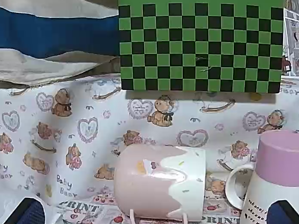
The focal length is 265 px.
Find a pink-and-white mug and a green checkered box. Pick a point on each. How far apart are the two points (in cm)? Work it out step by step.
Pink-and-white mug: at (159, 183), depth ≈ 25.2 cm
Green checkered box: at (200, 31), depth ≈ 25.1 cm
Gap across the image ≈ 15.7 cm
Depth gap = 25.2 - 25.1 = 0.1 cm
Distance = √(gap across the image² + depth gap²) = √(15.7² + 0.1²) = 15.7 cm
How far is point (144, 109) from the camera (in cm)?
30.0
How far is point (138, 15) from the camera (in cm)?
25.4
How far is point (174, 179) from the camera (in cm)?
25.0
